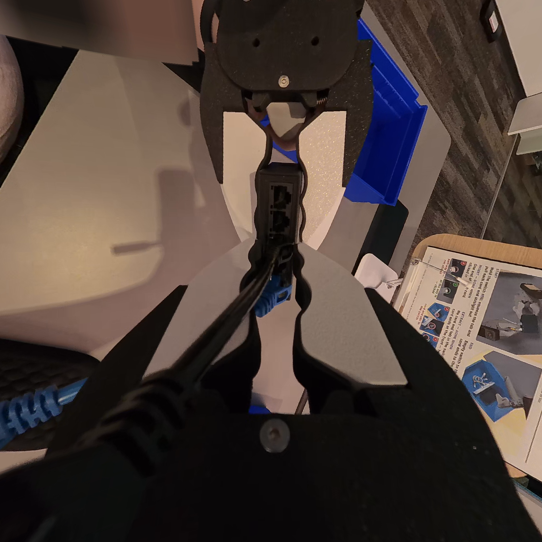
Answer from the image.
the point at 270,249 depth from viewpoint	0.14 m
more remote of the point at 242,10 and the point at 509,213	The point at 509,213
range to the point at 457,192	2.13 m
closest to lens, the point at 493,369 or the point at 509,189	The point at 493,369
